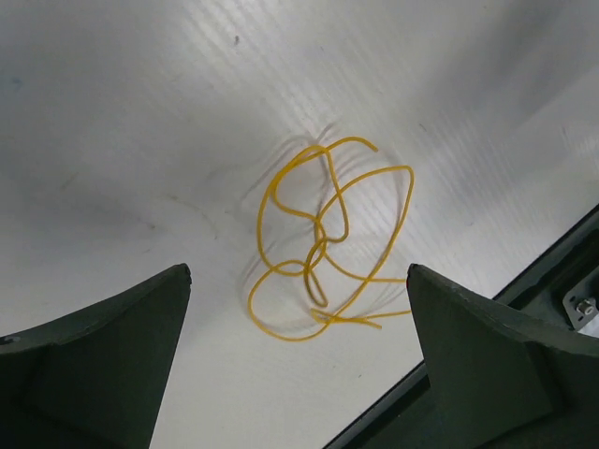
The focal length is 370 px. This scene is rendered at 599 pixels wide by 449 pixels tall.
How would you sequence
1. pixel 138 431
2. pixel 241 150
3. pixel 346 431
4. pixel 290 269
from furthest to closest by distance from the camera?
pixel 346 431 → pixel 290 269 → pixel 241 150 → pixel 138 431

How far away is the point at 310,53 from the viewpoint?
0.150 m

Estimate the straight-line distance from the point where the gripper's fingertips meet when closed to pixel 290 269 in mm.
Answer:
49

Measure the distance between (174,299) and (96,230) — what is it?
5.3 cm

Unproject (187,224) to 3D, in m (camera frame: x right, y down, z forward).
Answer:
(-0.050, -0.003, 0.168)

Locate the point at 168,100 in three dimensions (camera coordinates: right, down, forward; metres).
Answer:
(-0.050, -0.050, 0.142)

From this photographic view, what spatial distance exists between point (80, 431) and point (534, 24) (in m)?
0.237

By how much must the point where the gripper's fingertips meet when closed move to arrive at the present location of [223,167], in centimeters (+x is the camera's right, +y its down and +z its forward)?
(-3.0, -4.5, 1.2)

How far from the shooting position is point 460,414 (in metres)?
0.102

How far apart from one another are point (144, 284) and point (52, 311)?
81 mm

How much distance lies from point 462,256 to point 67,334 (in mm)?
220

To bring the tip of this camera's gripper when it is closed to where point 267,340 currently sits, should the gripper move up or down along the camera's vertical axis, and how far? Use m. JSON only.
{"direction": "down", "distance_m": 0.047}

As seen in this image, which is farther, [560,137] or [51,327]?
[560,137]

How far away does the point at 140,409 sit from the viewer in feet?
0.349

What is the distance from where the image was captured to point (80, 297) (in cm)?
16.8

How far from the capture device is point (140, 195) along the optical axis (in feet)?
0.510

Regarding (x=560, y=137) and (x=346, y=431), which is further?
(x=346, y=431)

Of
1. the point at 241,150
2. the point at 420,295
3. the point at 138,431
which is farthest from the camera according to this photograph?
the point at 241,150

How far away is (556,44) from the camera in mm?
184

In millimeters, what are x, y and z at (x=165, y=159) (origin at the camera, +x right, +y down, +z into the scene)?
(-54, -29, 152)

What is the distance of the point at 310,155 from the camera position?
0.563ft

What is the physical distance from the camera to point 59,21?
0.394 feet

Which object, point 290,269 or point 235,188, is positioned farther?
point 290,269

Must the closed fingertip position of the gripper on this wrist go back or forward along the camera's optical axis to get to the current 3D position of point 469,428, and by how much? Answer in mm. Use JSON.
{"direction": "back", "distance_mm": 53}

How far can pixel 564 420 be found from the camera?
0.062 m

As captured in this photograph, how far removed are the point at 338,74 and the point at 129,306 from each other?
12.3cm

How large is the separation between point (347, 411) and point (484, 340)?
8.91 inches
